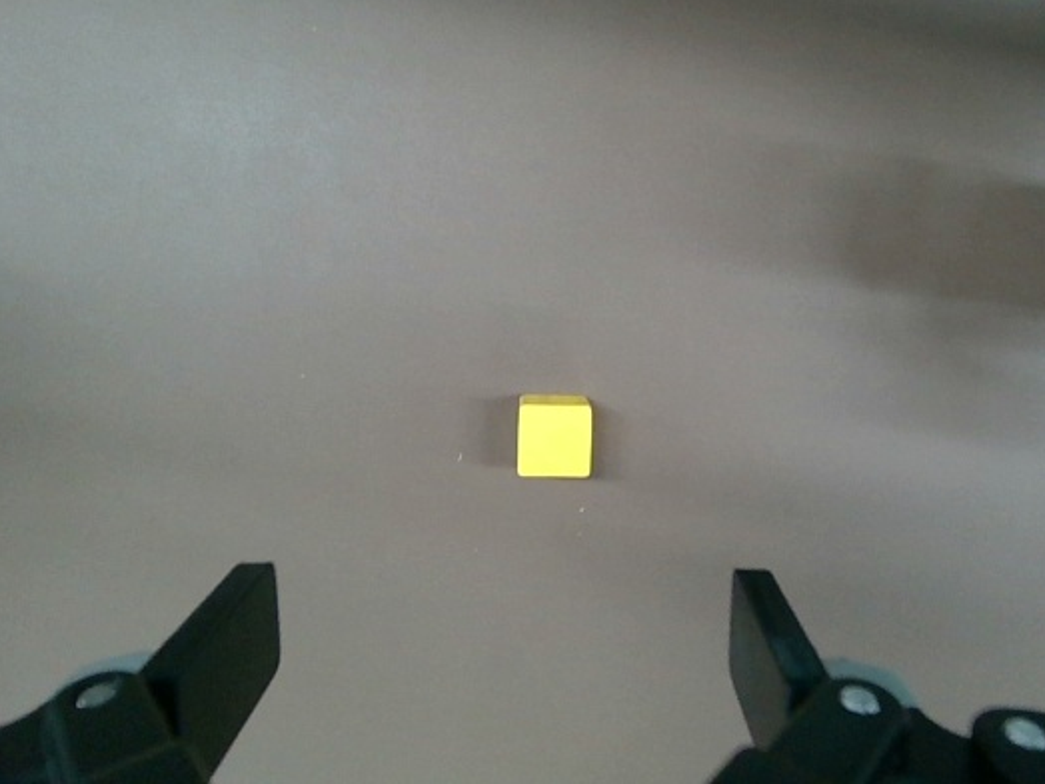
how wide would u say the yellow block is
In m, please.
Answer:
approximately 0.049 meters
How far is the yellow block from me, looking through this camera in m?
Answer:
approximately 0.526 meters
